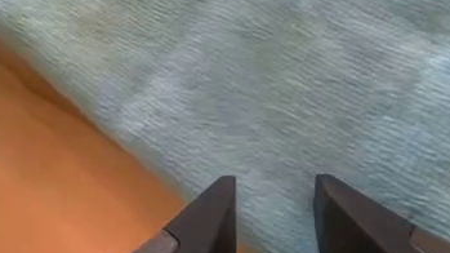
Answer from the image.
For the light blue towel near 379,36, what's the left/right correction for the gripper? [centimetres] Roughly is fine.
3 cm right
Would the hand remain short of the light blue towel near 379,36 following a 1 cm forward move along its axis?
Yes
